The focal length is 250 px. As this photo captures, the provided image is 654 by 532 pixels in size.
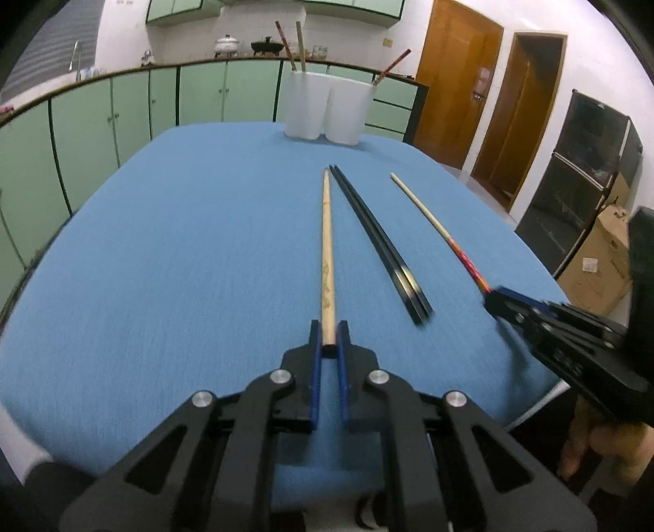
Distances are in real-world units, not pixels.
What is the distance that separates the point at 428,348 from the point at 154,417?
15.3 cm

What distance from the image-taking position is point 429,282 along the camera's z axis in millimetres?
180

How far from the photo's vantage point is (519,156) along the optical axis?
222.0cm

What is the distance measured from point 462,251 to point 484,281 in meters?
0.044

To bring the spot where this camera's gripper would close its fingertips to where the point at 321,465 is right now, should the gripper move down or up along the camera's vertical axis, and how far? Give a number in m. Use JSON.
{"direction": "down", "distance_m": 0.049}

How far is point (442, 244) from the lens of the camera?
225 millimetres

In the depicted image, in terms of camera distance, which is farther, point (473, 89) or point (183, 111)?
point (473, 89)

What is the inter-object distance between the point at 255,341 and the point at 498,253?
0.266 m

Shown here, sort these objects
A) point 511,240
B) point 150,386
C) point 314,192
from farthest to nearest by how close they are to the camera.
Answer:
point 511,240 → point 314,192 → point 150,386

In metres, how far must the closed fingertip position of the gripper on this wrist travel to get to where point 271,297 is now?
0.041

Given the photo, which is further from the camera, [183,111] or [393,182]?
[183,111]

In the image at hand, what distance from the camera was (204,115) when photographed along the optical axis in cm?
171.7

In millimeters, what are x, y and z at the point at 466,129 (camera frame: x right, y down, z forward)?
(1608, -1615, 2274)

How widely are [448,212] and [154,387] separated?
33.4 cm

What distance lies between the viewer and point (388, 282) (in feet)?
0.568

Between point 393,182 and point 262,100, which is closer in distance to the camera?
point 393,182

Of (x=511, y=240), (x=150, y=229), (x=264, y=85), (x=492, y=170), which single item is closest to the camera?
(x=150, y=229)

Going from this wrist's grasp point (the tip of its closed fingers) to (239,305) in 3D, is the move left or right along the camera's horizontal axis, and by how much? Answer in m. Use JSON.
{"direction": "left", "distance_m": 0.051}

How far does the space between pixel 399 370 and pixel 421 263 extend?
0.332ft

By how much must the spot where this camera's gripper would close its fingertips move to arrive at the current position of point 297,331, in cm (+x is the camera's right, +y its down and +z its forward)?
(-1.6, 0.0, 0.2)

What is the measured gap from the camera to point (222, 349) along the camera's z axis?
115mm

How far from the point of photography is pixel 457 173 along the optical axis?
2.421 m

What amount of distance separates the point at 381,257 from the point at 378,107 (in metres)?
2.072

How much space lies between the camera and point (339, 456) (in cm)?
8.7

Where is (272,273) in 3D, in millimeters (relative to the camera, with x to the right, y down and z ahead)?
(-36, 4, 160)

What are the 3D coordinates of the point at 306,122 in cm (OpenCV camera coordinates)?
(-3.9, -25.4, 38.6)

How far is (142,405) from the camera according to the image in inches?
3.19
